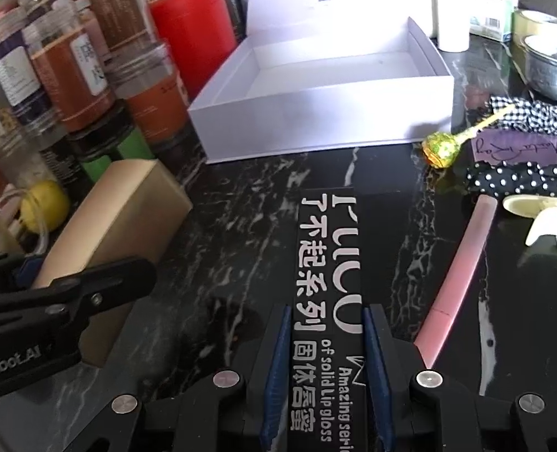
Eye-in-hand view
Of the surface at (458,405) and the surface at (264,254), the one with the larger depth is the surface at (264,254).
The surface at (239,102) is at a depth of 10.5 in.
Between the surface at (403,402) and the surface at (220,56), the one lying at greater depth is the surface at (220,56).
As far as I can tell, the surface at (244,157) is 12.1 in from the camera.
